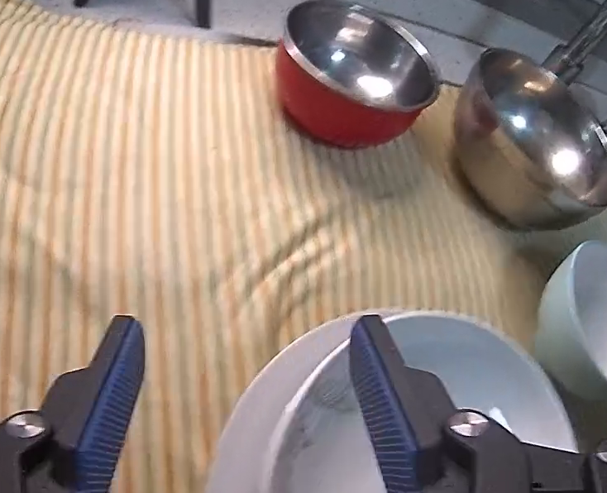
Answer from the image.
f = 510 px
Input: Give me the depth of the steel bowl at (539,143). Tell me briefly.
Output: Its depth is about 37.2 centimetres.
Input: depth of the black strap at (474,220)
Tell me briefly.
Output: I can't see the black strap here.
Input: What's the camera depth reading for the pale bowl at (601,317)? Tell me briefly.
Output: 31.8 centimetres from the camera.
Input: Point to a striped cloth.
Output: (59,176)
